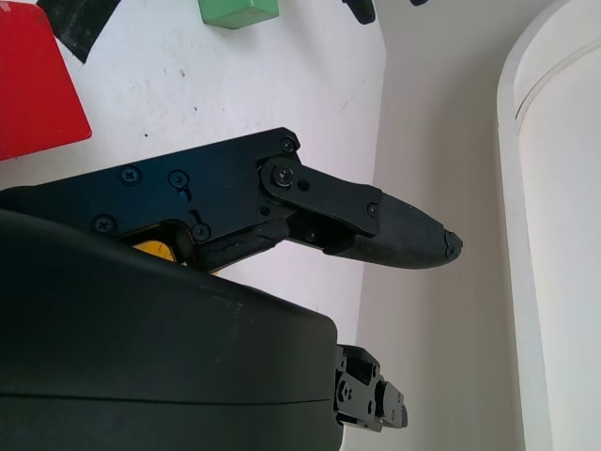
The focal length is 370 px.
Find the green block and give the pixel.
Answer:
(239, 10)

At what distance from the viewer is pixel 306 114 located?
0.47 m

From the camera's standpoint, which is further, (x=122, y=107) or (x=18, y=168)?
(x=122, y=107)

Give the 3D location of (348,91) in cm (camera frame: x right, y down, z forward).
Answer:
(7.0, -23.4, 64.0)

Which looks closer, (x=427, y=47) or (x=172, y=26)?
(x=172, y=26)

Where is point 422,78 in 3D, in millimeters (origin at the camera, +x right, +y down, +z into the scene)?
(281, -365, 905)

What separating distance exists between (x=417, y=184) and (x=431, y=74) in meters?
0.30

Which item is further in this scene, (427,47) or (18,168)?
(427,47)

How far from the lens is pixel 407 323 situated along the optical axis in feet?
2.18

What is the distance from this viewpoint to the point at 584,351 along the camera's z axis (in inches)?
22.67

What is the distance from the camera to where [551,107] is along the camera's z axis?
751mm

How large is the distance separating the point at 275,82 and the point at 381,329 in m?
0.47

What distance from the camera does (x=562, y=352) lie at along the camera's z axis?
58.3 cm

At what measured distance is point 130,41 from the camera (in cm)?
22.5

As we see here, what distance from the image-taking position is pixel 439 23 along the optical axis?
939 millimetres

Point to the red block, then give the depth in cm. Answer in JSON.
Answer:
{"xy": [34, 88], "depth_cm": 13.5}

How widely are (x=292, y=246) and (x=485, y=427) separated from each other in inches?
16.99

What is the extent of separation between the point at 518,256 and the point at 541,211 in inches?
6.31

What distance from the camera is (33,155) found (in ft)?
0.57
